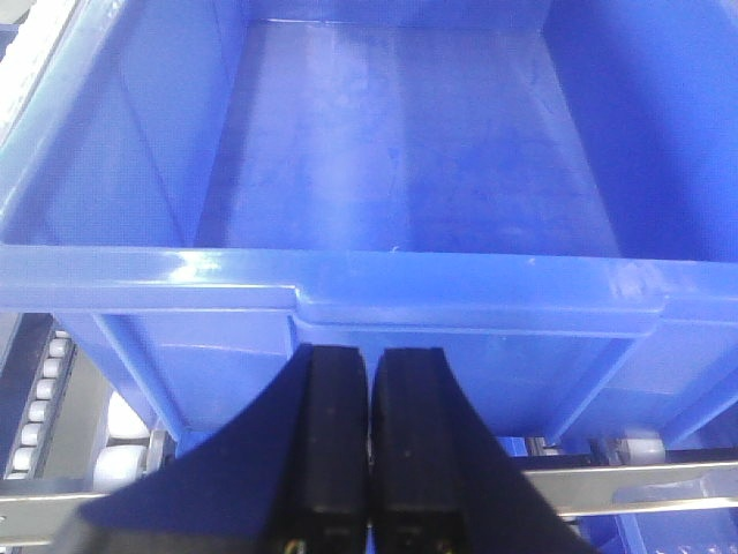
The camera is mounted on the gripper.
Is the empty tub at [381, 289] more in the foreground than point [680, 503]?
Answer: Yes.
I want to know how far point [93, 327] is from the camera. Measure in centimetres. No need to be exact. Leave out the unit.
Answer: 22
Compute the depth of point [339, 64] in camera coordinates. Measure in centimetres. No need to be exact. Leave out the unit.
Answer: 55
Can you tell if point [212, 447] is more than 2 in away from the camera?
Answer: Yes.
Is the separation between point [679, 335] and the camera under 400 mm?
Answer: Yes.
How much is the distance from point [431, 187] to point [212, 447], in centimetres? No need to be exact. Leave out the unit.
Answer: 39
